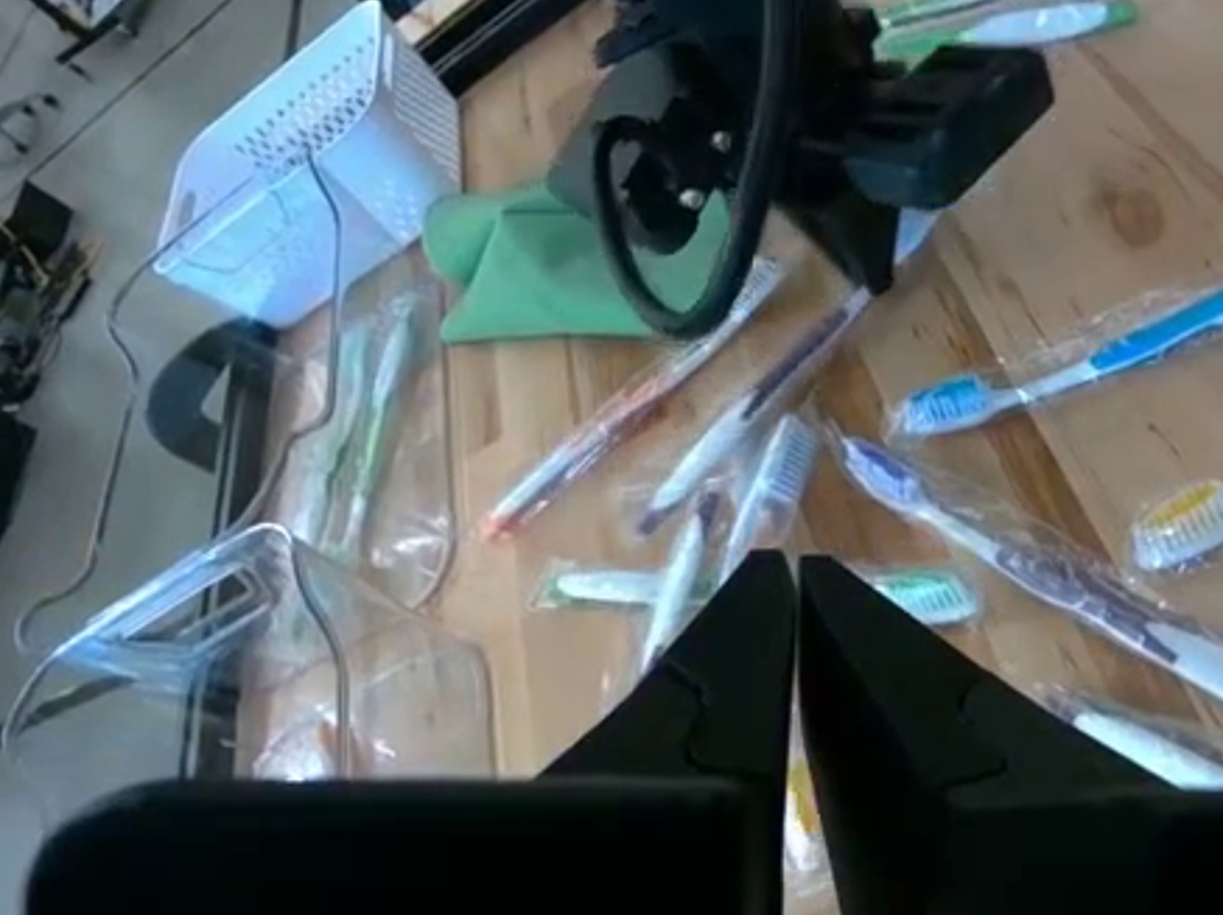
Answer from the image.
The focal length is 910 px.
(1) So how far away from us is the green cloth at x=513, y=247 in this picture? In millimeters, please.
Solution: 455 mm or so.
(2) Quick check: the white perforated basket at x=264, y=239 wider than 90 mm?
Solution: Yes
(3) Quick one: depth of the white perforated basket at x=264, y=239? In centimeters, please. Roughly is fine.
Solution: The white perforated basket at x=264, y=239 sits about 55 cm away.
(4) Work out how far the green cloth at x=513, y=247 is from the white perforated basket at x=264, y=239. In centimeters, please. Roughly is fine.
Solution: I'd say 20 cm.
